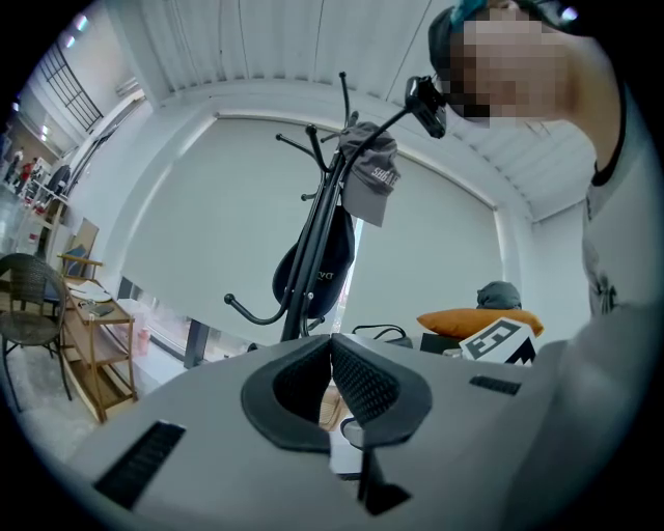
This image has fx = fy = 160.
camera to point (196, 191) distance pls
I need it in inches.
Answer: 36.8 inches
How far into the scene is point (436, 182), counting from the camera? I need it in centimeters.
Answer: 129.7 centimeters
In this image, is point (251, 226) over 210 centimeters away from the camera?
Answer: no
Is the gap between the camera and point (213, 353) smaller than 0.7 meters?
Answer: no
